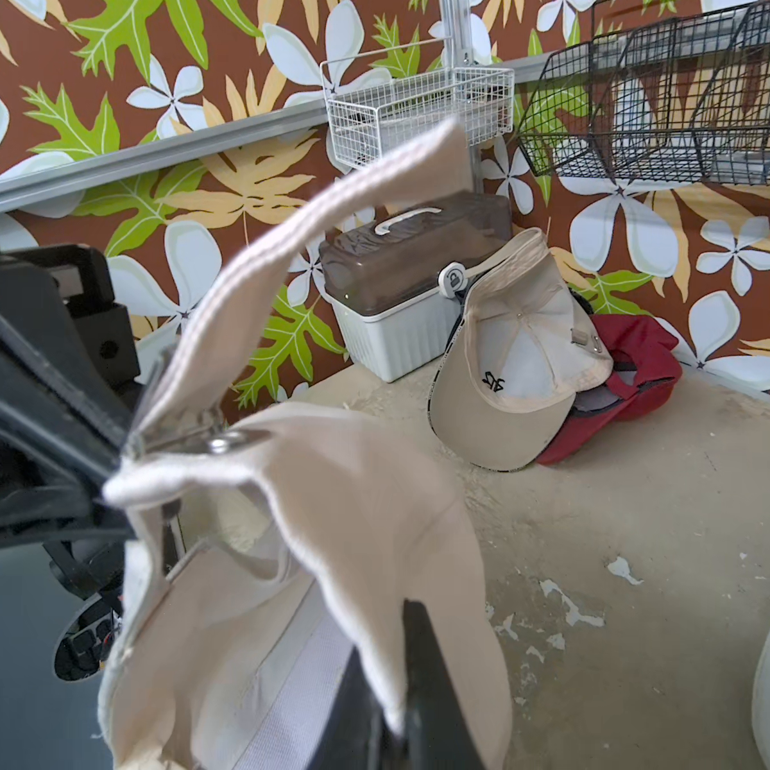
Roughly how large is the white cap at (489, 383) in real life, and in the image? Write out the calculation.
Actual size: about 24.2 cm
Edge pixels: (440, 438), (571, 295)
Size in pixels = sqrt((571 - 440)^2 + (438 - 295)^2) = 194 px
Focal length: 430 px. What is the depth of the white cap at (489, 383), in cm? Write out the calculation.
Depth = focal length * actual size / size in pixels = 430 * 24.2 / 194 = 53.6 cm
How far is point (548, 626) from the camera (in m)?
0.400
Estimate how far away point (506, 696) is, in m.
0.102
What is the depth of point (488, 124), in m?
0.691
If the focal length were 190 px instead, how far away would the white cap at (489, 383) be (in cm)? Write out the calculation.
Depth = focal length * actual size / size in pixels = 190 * 24.2 / 194 = 23.7 cm
